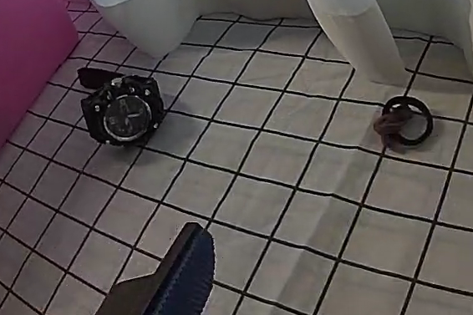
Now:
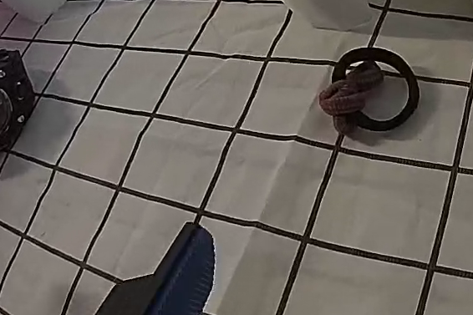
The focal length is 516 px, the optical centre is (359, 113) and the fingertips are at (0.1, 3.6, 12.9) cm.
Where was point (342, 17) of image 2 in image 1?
[388, 75]
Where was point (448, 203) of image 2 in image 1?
[446, 188]
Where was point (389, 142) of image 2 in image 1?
[414, 152]
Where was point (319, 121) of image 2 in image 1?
[372, 138]
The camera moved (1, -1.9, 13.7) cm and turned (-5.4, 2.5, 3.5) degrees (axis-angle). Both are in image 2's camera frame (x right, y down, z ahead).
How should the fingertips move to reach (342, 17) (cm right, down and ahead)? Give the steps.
Match in image 1: (388, 75)
Lens distortion: small
Corrected for the turn = (388, 75) rotated by (5.4, -2.5, -3.5) degrees = (362, 25)
Disparity in x = 362 - 342 = 20 px
Pixels from centre = 362 - 359 = 3 px
Depth = (focal length × move right - pixels from centre × move ahead) / disparity = (516 × 1 - 3 × 13.7) / 20 = (516 - 41.1) / 20 = 474.9 / 20 = 23.7 cm
Right of the camera = (x - centre x) × depth / focal length = (342 - 359) × 23.7 / 516 = -0.8 cm
Down from the camera = (y - centre y) × depth / focal length = (17 - 113) × 23.7 / 516 = -4.4 cm
From the fingertips = (right, down, depth) - fingertips = (-0.8, -4.4, 23.7) - (0.1, 3.6, 12.9) = (-0.9, -8.0, 10.8) cm
Would the fingertips close on that exact spot? no
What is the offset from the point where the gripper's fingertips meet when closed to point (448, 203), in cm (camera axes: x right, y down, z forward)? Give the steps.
Match in image 1: (446, 188)
Lens distortion: small
Corrected for the turn = (446, 188) rotated by (5.4, -2.5, -3.5) degrees = (425, 134)
Disparity in y = 134 - 203 = -69 px
Pixels from centre = 134 - 113 = 21 px
Depth = (focal length × move down - pixels from centre × move ahead) / disparity = (516 × (-1.9) - 21 × 13.7) / (-69) = (-980.4 - 287.7) / (-69) = -1268.1 / (-69) = 18.4 cm
Right of the camera = (x - centre x) × depth / focal length = (448 - 359) × 18.4 / 516 = 3.2 cm
Down from the camera = (y - centre y) × depth / focal length = (203 - 113) × 18.4 / 516 = 3.2 cm
From the fingertips = (right, down, depth) - fingertips = (3.2, 3.2, 18.4) - (0.1, 3.6, 12.9) = (3.1, -0.4, 5.5) cm
Would the fingertips close on that exact spot? no
